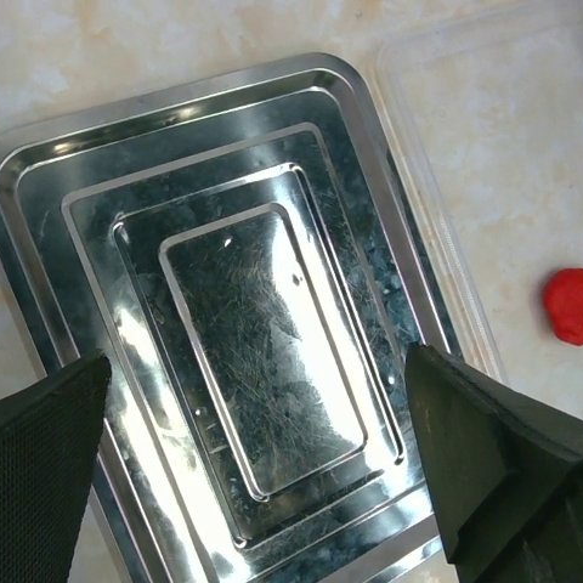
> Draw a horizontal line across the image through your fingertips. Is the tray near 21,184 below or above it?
above
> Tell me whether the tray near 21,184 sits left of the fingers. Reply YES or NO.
YES
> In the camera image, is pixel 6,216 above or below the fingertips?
above
